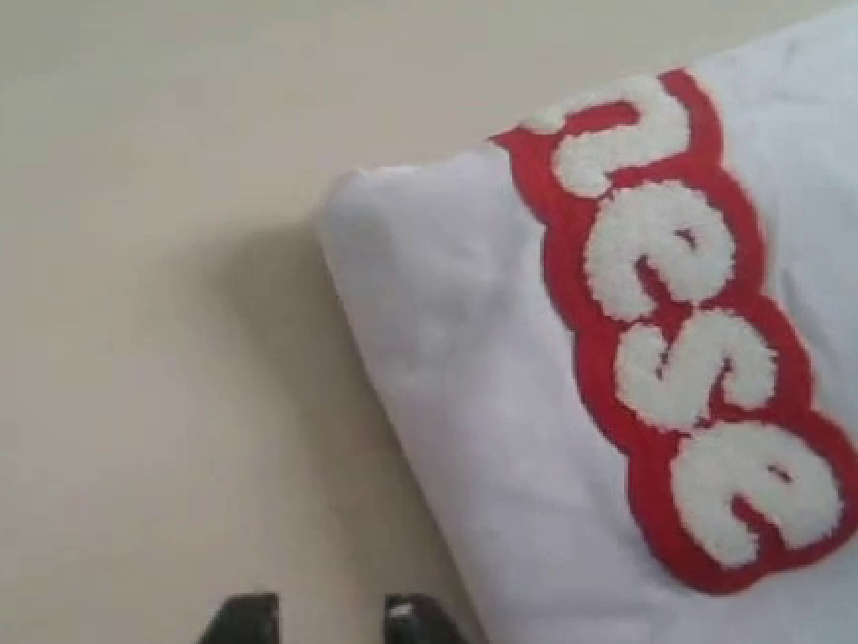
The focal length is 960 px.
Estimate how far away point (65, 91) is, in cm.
32.5
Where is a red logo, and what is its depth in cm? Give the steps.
Position in the image: (749, 485)
Opposite edges: (584, 99), (781, 570)
Apparent size = sqrt((781 - 584)^2 + (570 - 99)^2) = 511 px
Physical size: about 14.7 cm
Depth = focal length * physical size / apparent size = 960 * 14.7 / 511 = 27.6 cm
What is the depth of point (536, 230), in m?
0.277
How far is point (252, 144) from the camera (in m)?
0.325
